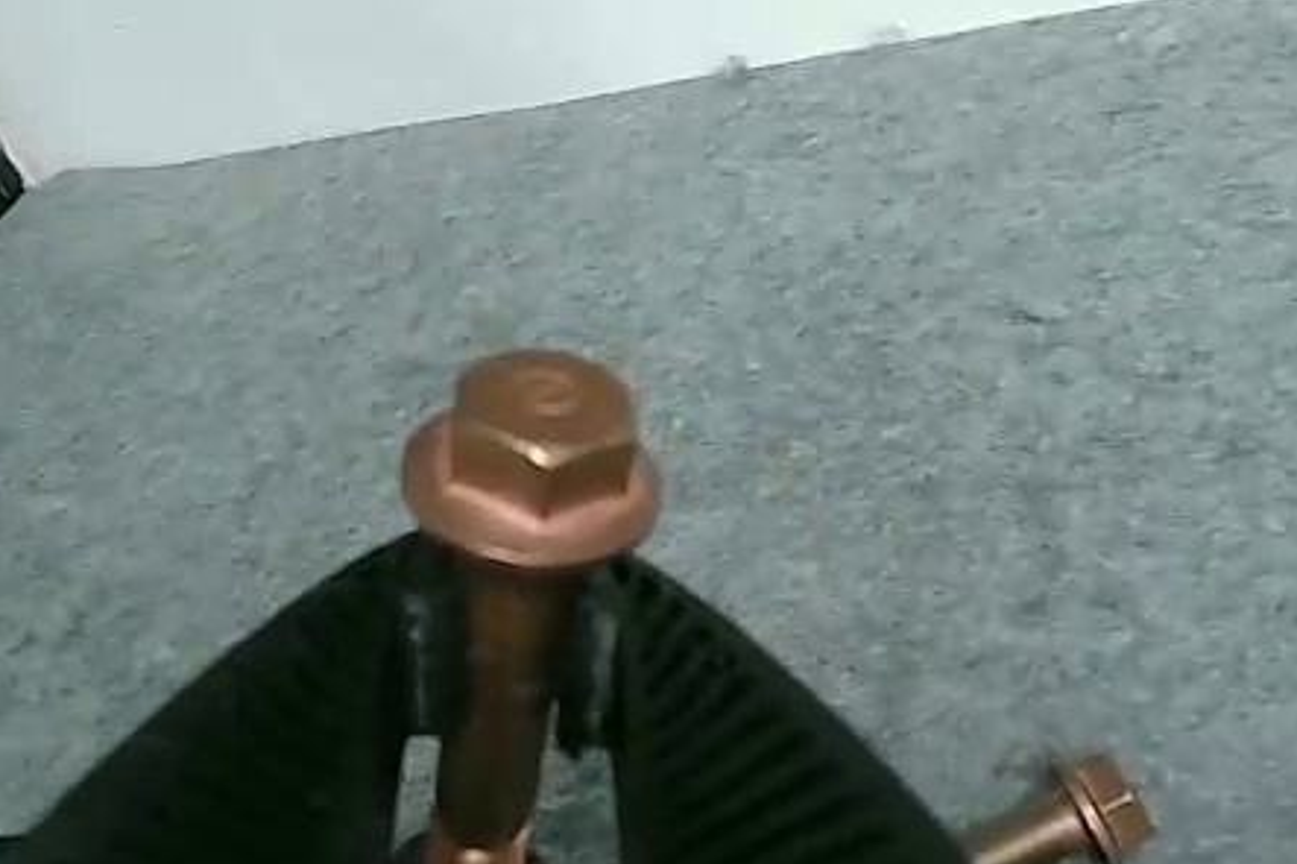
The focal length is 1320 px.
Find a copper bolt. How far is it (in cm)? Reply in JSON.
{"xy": [1096, 818], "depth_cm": 20.7}
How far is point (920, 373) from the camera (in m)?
0.33
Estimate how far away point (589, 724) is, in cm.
10.8
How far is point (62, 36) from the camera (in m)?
0.66
